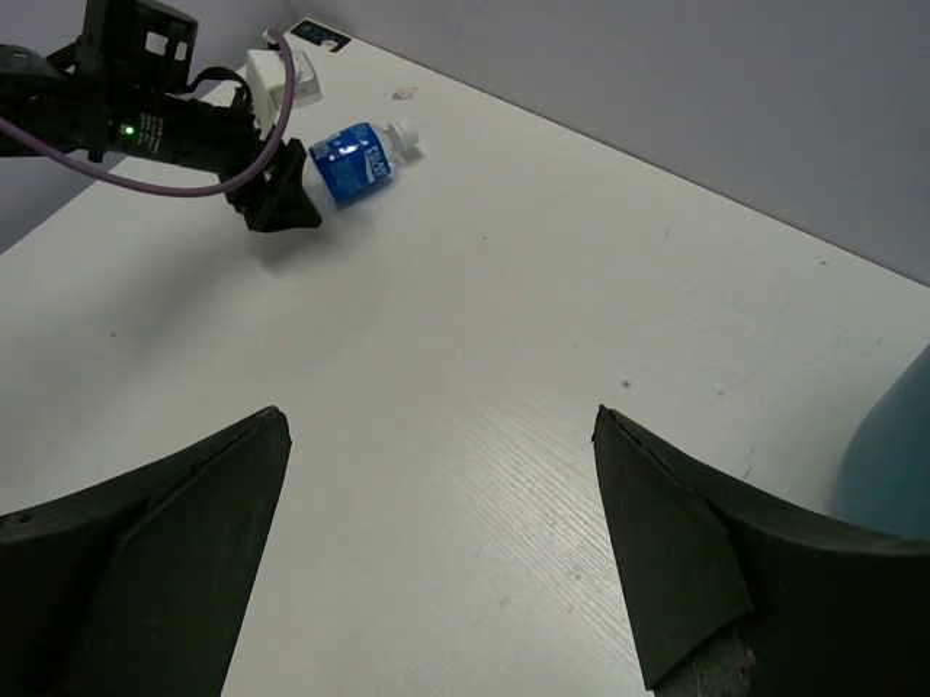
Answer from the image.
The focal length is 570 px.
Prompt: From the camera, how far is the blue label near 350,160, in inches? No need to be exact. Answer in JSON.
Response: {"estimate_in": 23}

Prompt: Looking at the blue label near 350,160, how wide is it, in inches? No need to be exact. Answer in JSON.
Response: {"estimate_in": 3}

